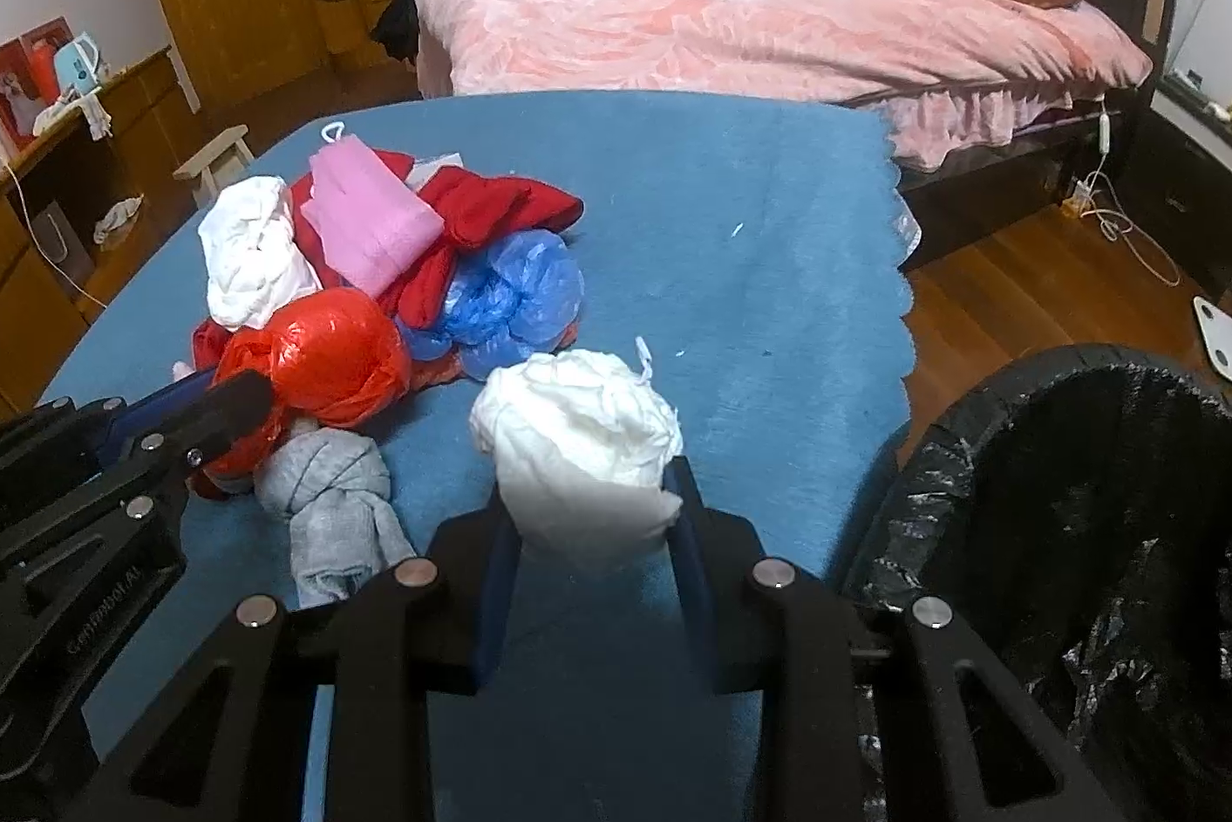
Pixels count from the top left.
Q1. Which has more distance from the camera: the grey knotted sock or the crumpled white plastic bag at pixel (584, 444)?
A1. the grey knotted sock

Q2. Let me know the depth of the blue plastic bag at pixel (514, 296). Use centimeters. Spell it out.
A2. twenty centimetres

Q3. Determine the physical width of the crumpled white plastic bag at pixel (584, 444). Use centimeters. Spell it out.
A3. five centimetres

